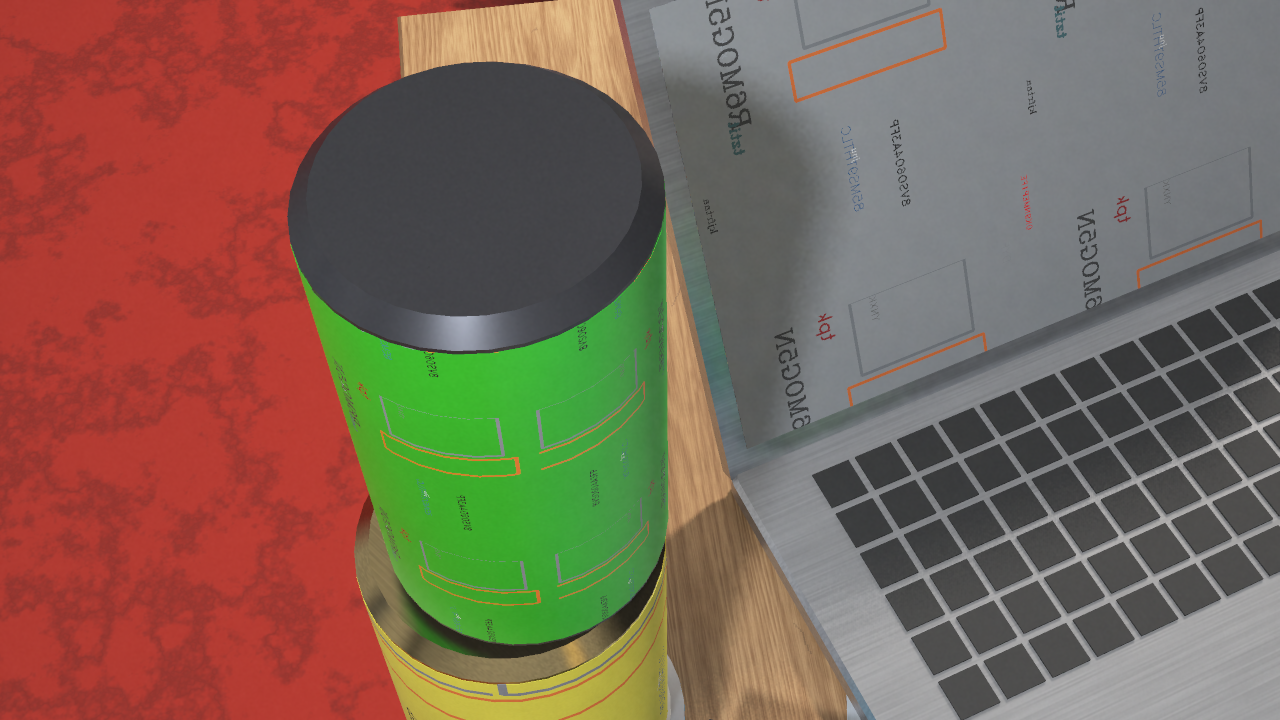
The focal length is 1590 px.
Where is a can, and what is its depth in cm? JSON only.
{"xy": [497, 339], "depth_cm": 25.9}
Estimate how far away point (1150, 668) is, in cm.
57.2
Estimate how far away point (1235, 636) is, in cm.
57.8
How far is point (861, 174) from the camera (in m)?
0.588
